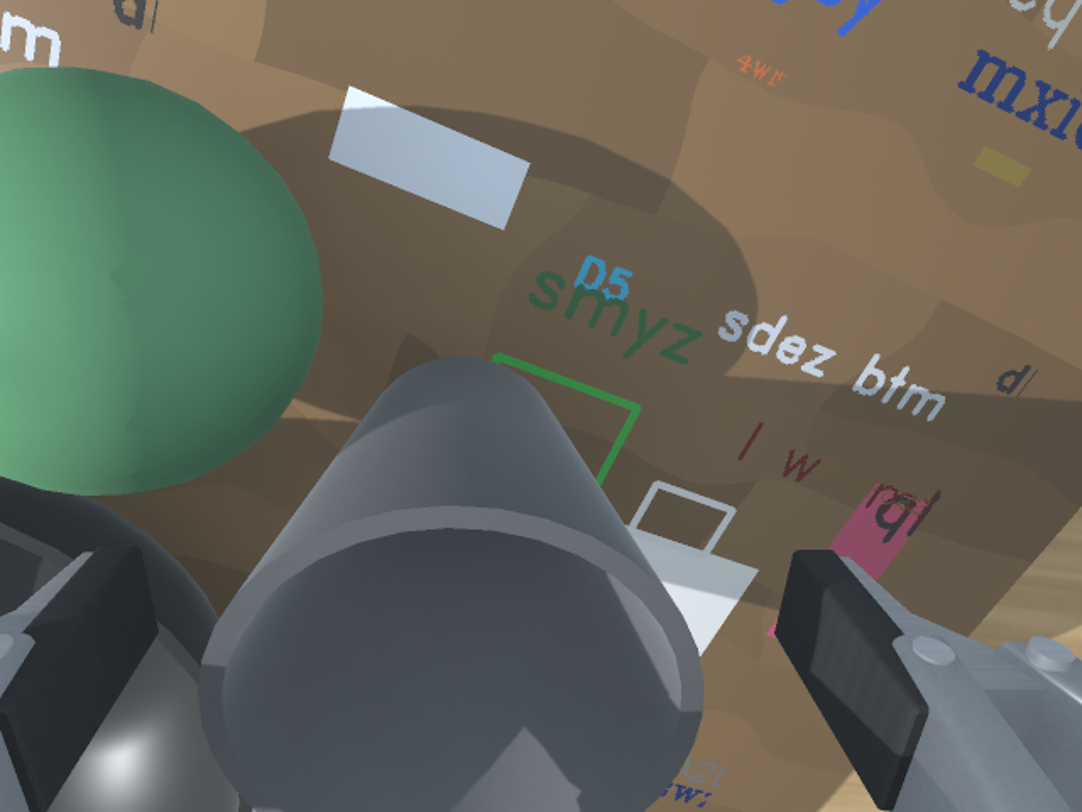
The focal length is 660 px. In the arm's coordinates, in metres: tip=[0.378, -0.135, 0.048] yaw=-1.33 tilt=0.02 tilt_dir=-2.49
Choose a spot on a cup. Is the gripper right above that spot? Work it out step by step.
Cup: at (453, 625)
Where the gripper would land: (470, 445)
Error right in the image ≈ -0.002 m
Error up in the image ≈ -0.026 m
Image right, in the arm's axes = (cos(yaw), sin(yaw)) = (cos(-1.33), sin(-1.33)) = (0.238, -0.971)
Image up, in the arm's axes = (-sin(yaw), cos(yaw)) = (0.971, 0.238)
Move = error right * image right + error up * image up = -0.002 * (0.238, -0.971) + (-0.026) * (0.971, 0.238) = (-0.026, -0.004) m
Target = tip + move = (0.378, -0.135) + (-0.026, -0.004) = (0.352, -0.139) m
Length of the move = sqrt((-0.026)^2 + (-0.004)^2) = 0.026 m
Lined up (within 0.02 m)? 0.026 >= 0.02, so no
